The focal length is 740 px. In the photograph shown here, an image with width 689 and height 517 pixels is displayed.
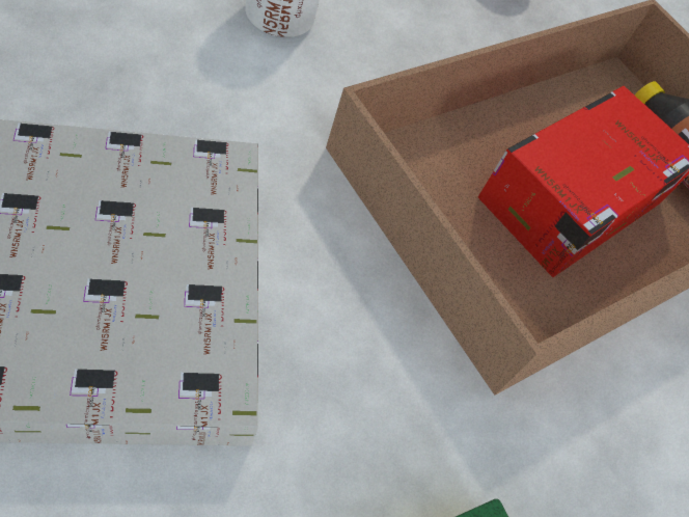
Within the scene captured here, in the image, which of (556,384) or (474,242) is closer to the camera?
(556,384)

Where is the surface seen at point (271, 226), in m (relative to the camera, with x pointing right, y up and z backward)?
(-0.060, 0.026, -0.601)

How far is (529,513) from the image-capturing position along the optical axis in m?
0.520

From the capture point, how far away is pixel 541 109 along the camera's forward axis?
74.3 centimetres

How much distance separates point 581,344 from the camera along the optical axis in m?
0.585

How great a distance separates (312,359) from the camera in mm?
546

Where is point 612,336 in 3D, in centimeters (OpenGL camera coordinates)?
(22.3, -6.5, -61.7)

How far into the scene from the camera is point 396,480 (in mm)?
511

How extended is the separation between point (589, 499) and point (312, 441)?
0.675ft

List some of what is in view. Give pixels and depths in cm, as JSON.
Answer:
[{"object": "box", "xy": [88, 293], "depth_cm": 49.2}]

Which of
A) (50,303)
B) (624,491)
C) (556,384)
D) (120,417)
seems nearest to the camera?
(120,417)

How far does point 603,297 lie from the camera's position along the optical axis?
0.633 m

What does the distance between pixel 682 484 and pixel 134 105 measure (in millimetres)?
537

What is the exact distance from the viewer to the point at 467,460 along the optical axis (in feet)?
1.740

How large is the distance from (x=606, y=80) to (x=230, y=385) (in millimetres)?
543

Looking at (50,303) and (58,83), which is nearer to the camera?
(50,303)

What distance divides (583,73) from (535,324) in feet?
1.073

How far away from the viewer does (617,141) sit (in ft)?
2.095
